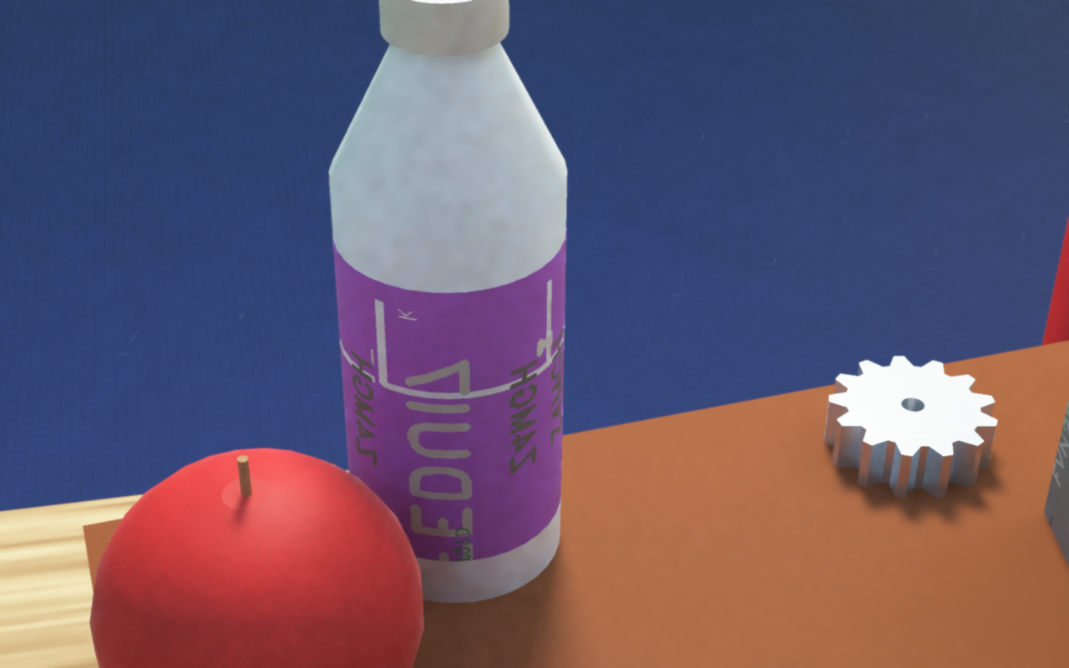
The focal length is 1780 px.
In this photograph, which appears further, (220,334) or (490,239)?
(220,334)

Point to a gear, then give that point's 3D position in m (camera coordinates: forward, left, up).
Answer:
[910,427], at (0.520, -0.110, -0.027)

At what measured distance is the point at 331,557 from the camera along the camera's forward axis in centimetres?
39.8

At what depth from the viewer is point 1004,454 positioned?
1.755ft

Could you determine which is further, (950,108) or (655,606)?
(950,108)

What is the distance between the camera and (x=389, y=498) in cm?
46.6

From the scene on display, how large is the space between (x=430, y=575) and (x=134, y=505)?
3.55 inches

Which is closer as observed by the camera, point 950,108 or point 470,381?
point 470,381

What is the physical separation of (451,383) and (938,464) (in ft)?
0.52

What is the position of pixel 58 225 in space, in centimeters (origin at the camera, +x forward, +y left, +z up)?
(209.9, 56.1, 12.8)

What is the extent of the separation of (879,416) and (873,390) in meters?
0.01

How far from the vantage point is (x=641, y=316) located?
1949mm

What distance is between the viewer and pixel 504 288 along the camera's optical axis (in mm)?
427

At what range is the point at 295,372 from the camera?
186.0 centimetres

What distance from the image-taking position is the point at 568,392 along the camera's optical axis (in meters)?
1.83

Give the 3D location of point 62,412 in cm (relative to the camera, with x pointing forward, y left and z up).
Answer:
(180.2, 47.8, -7.9)

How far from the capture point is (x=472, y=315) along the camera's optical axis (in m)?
0.43

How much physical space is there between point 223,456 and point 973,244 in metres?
1.76
